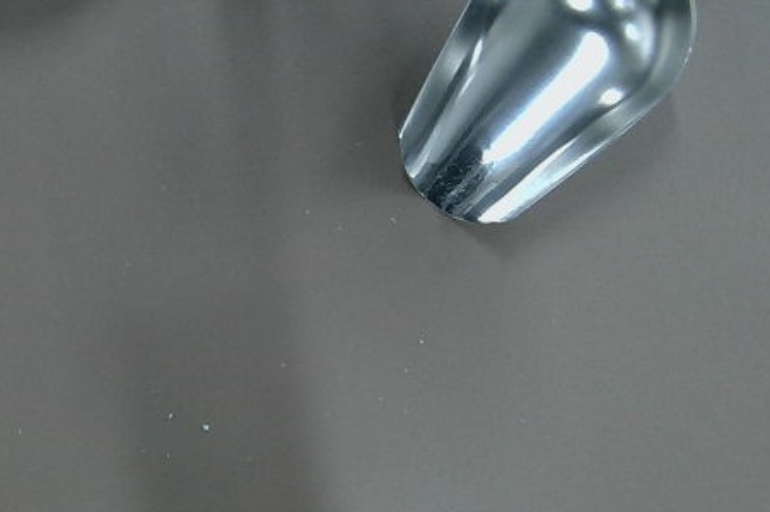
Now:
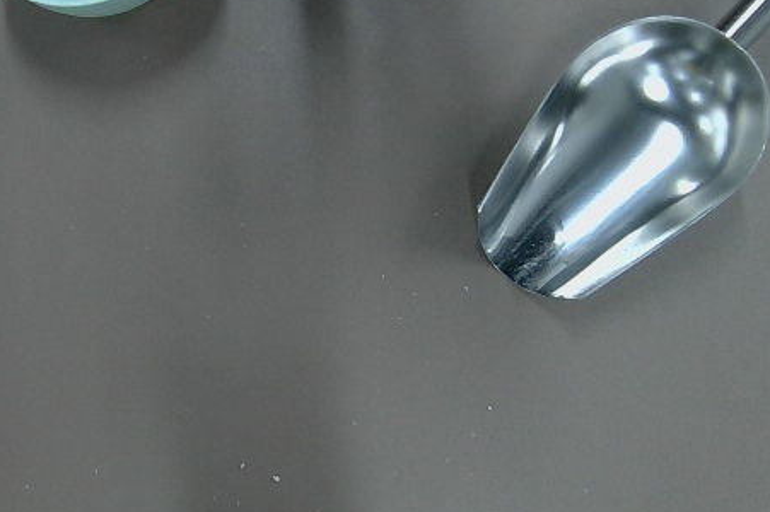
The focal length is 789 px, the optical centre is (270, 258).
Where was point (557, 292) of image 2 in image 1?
[485, 217]
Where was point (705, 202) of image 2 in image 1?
[634, 111]
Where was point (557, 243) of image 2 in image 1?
[485, 163]
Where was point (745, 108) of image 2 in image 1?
[671, 12]
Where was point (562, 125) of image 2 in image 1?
[482, 40]
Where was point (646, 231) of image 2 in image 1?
[574, 145]
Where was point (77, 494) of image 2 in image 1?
[2, 455]
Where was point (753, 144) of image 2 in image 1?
[680, 49]
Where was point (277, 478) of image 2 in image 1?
[207, 427]
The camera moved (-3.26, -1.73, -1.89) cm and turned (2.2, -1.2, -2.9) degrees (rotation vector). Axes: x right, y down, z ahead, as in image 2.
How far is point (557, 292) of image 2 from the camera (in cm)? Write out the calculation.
In image 1: (485, 217)
Lens distortion: small
With the camera's turn undone = (485, 217) rotated by (-2.2, 1.2, 2.9) degrees = (504, 259)
Parallax in x = 504 - 557 = -53 px
Pixels from centre = 504 - 270 = 234 px
Depth = (focal length · move right - pixels from centre · move ahead) / parallax = (789 · (-3.26) - 234 · (-1.89)) / (-53) = (-2572.14 - (-442.26)) / (-53) = -2129.88 / (-53) = 40.2 cm
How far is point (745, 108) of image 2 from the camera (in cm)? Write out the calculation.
In image 1: (671, 12)
Lens distortion: small
With the camera's turn undone = (671, 12) rotated by (-2.2, 1.2, 2.9) degrees = (699, 63)
Parallax in x = 699 - 745 = -46 px
Pixels from centre = 699 - 270 = 429 px
Depth = (focal length · move right - pixels from centre · move ahead) / parallax = (789 · (-3.26) - 429 · (-1.89)) / (-46) = (-2572.14 - (-810.81)) / (-46) = -1761.33 / (-46) = 38.3 cm
